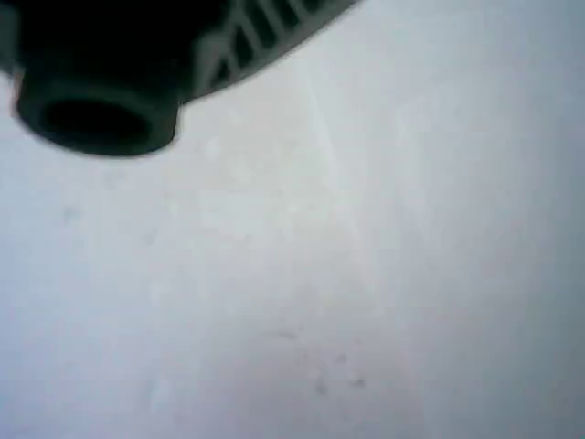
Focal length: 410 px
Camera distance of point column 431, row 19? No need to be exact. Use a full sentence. In this image, the depth of point column 431, row 19 is roughly 21 centimeters.
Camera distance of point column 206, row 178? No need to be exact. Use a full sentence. In this image, the depth of point column 206, row 178 is roughly 23 centimeters.
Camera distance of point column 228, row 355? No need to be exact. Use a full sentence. In this image, the depth of point column 228, row 355 is roughly 24 centimeters.
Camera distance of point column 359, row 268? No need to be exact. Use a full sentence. In this image, the depth of point column 359, row 268 is roughly 24 centimeters.
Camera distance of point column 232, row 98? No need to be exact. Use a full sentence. In this image, the depth of point column 232, row 98 is roughly 22 centimeters.
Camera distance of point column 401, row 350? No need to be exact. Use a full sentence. In this image, the depth of point column 401, row 350 is roughly 25 centimeters.
